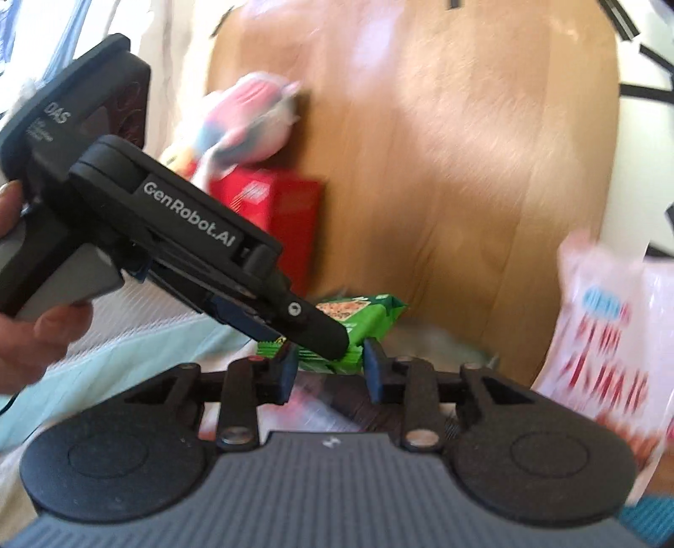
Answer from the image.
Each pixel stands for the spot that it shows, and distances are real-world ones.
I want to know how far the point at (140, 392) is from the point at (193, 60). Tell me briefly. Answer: Approximately 82.8cm.
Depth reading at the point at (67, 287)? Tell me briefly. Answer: The point at (67, 287) sits about 9.0cm away.
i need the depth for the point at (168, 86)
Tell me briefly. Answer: Depth: 62.5cm.
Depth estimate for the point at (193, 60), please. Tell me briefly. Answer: 60.2cm, roughly.
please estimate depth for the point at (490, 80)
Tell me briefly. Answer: Close to 26.4cm.
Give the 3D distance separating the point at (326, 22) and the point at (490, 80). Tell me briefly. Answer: Around 27.0cm, point to point.
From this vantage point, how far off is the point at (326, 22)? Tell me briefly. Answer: Roughly 36.8cm.
